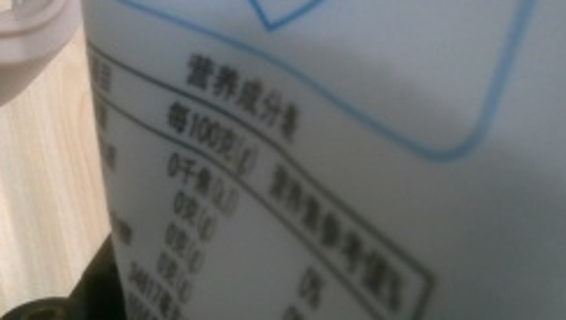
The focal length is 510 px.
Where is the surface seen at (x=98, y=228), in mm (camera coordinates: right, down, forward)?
(-72, 27, 192)

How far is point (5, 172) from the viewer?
0.559 ft

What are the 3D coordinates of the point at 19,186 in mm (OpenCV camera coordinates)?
(-93, 9, 172)

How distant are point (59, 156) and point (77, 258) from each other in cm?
4.3

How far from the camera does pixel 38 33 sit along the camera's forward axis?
0.262 feet

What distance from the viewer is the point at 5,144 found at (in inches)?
6.94

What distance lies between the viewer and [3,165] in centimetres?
17.1

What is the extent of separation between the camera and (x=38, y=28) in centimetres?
8.0

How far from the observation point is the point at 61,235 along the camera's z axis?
0.176 metres

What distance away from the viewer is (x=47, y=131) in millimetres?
196

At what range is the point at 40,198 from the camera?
0.581ft

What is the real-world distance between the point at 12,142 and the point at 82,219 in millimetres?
37

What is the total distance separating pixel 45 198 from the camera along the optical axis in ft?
0.585

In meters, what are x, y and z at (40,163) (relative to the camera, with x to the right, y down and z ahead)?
(-0.091, 0.001, 0.185)
